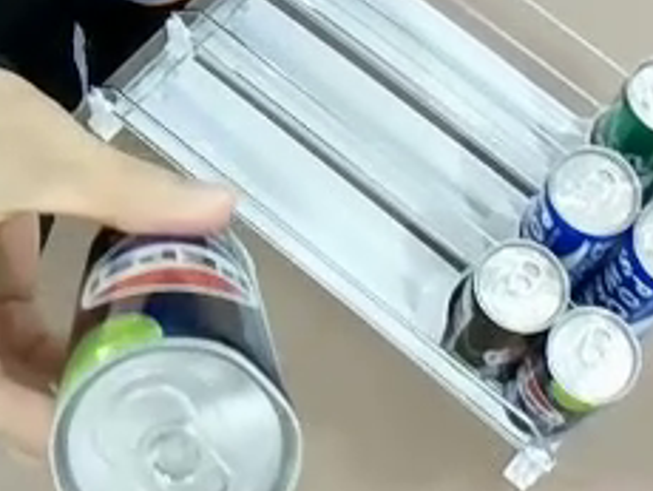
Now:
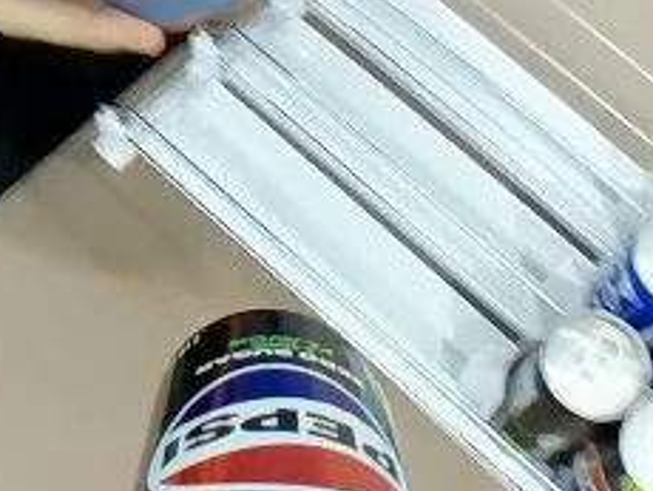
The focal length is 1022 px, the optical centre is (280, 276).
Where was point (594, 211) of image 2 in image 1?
[531, 154]
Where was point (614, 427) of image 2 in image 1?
[541, 339]
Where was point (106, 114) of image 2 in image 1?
[95, 95]
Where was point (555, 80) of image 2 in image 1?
[493, 39]
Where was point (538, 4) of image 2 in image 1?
out of view
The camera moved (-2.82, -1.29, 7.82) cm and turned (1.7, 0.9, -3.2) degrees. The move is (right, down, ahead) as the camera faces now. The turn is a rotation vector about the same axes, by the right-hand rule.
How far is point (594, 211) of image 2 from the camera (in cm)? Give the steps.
Match in image 1: (531, 154)
Lens distortion: too large to triangulate
Depth ≈ 60.9 cm
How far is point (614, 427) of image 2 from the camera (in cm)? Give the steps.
Match in image 1: (541, 339)
Lens distortion: too large to triangulate
Depth ≈ 46.4 cm
